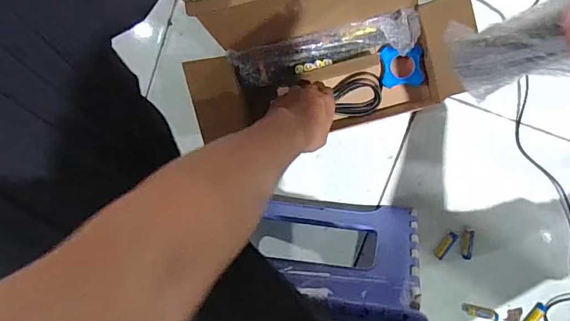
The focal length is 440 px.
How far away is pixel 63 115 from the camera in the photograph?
33.4 cm

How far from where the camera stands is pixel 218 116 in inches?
23.54

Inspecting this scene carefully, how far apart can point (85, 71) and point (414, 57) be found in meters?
0.446

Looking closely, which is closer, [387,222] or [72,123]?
[72,123]

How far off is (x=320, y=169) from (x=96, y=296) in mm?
521

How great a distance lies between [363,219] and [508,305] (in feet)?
0.962

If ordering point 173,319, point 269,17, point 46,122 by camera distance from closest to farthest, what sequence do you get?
point 173,319
point 46,122
point 269,17

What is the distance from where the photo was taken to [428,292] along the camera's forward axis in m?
0.710

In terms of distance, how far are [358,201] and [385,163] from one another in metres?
0.074

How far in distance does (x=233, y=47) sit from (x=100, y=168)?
0.991 ft

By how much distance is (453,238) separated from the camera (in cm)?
69.6

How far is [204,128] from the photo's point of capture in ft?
1.939

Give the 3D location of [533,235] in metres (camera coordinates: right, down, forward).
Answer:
(0.397, 0.119, 0.682)

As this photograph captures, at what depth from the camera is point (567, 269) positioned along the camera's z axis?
685mm

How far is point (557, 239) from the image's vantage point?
681mm

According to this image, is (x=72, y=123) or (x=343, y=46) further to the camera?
(x=343, y=46)

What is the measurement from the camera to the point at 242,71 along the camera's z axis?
2.062 feet

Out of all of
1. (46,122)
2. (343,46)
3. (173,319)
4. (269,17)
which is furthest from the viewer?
(343,46)

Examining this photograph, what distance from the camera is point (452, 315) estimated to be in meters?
0.723

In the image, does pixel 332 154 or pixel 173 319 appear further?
pixel 332 154

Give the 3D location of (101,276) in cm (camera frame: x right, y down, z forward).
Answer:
(-8.1, 5.1, 20.8)

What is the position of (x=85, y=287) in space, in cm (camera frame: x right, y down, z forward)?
(-8.4, 5.3, 20.0)

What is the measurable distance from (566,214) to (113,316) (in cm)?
69.8
